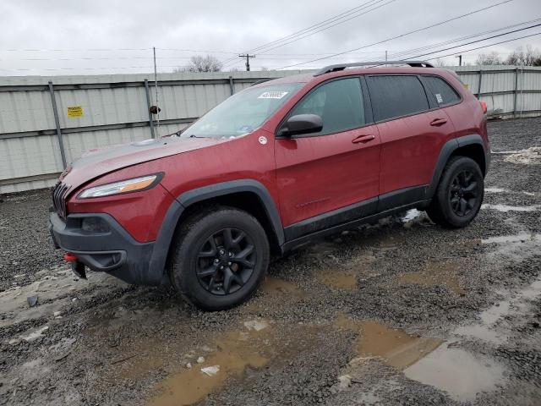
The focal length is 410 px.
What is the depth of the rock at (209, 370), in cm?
245.8
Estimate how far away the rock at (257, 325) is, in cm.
293.4
